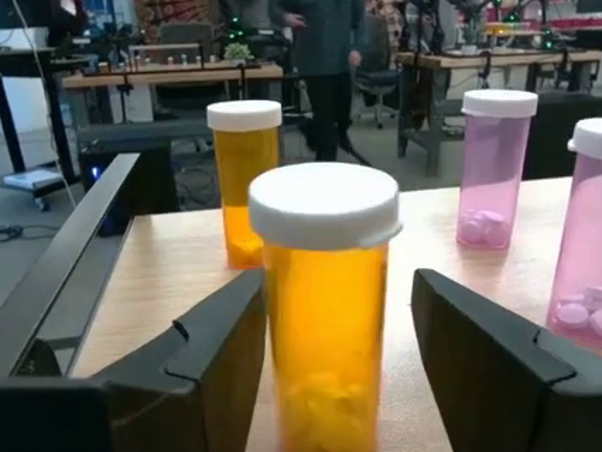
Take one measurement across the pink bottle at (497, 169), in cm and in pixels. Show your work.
Actual span ~ 2.2 cm
Edge pixels: (464, 168), (522, 171)
Apparent span = sqrt((522 - 464)**2 + (171 - 168)**2) = 58 px
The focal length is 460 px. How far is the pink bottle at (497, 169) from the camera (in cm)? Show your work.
Depth = focal length * actual span / apparent span = 460 * 2.2 / 58 = 17.4 cm
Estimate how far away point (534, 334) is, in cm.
7.2
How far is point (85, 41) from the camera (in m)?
2.374
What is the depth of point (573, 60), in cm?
312.5
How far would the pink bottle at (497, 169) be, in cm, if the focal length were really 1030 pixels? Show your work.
Depth = focal length * actual span / apparent span = 1030 * 2.2 / 58 = 39.1 cm
